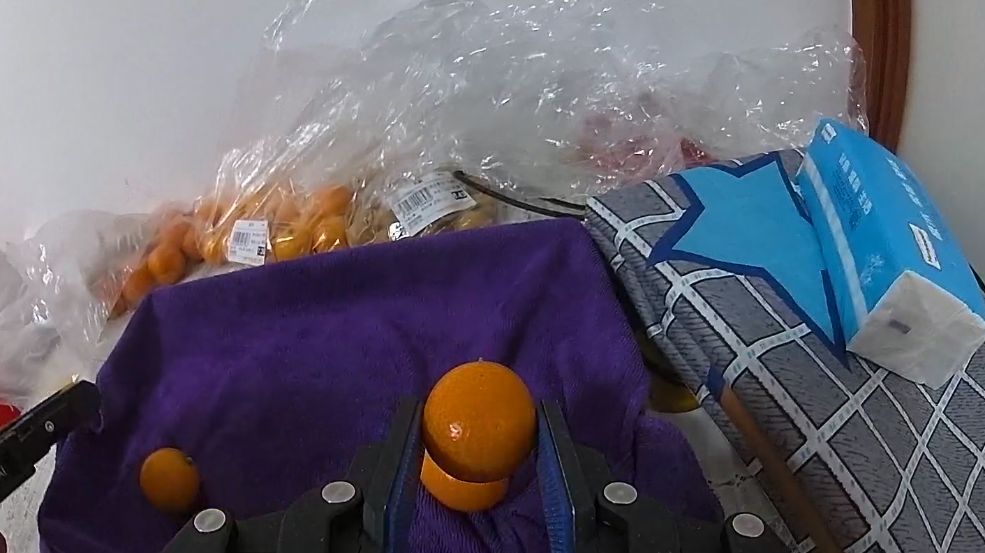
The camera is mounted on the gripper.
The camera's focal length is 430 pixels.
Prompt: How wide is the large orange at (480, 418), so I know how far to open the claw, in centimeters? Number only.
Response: 2.9

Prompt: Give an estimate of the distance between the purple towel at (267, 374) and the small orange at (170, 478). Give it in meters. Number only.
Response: 0.091

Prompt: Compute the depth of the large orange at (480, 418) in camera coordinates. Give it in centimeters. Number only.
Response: 10.4

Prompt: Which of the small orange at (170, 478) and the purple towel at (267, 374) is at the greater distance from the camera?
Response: purple towel

